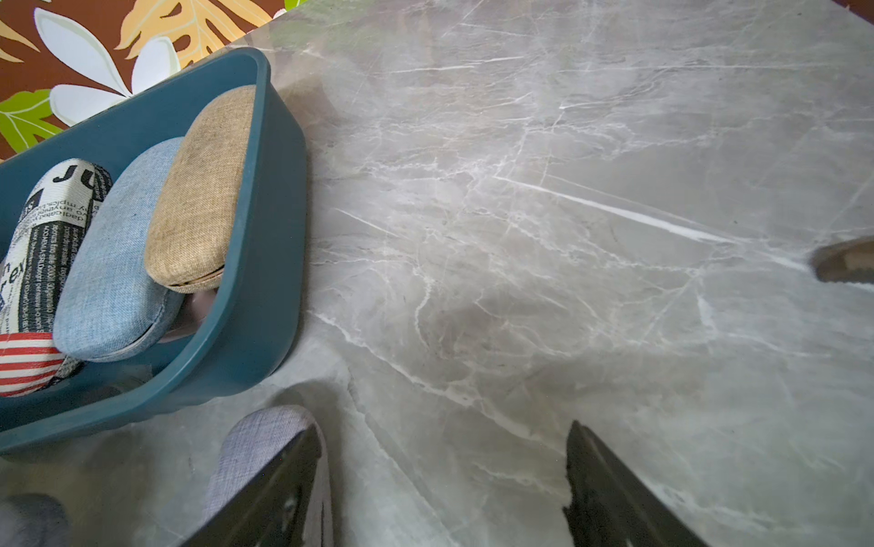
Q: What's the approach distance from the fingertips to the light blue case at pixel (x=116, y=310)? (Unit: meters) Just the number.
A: 0.075
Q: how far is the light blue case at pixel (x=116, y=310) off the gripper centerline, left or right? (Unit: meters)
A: 0.173 left
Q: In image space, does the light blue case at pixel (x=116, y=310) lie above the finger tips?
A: yes
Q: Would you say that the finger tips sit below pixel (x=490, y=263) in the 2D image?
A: yes
